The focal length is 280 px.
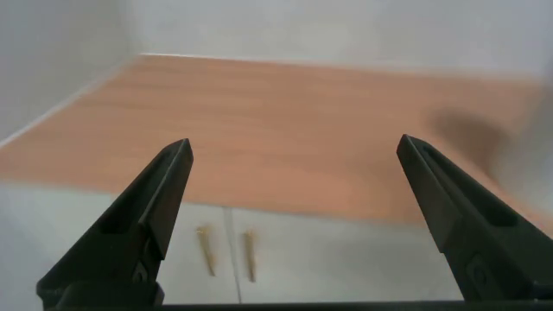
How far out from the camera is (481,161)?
1.595 feet

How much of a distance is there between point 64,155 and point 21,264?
0.265 m

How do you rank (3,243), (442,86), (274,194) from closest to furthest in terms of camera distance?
(274,194) < (3,243) < (442,86)

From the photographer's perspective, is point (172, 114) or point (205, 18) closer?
point (172, 114)

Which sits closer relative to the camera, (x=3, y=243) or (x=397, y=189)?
(x=397, y=189)

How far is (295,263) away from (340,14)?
67.3cm

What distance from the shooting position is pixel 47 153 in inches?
19.99

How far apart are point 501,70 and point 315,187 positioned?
82.5cm

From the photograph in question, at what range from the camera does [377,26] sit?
0.803 m

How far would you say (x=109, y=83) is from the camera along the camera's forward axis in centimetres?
73.0

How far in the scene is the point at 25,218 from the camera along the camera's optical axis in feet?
1.622

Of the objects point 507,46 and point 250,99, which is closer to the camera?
point 250,99

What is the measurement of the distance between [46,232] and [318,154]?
53.4cm

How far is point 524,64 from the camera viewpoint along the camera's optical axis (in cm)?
84.9

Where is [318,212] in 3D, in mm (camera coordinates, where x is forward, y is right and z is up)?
(405, 60, -77)

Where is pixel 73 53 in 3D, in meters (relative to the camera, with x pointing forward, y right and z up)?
(0.684, -0.504, 0.261)

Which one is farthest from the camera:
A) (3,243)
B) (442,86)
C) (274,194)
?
(442,86)

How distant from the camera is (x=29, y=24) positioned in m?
0.576

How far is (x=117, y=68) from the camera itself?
2.650 feet

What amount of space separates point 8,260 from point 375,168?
2.332 feet

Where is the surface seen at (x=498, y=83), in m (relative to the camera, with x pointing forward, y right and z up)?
(0.743, 0.593, 0.202)

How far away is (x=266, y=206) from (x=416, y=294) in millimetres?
452

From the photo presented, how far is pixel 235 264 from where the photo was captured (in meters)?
0.566
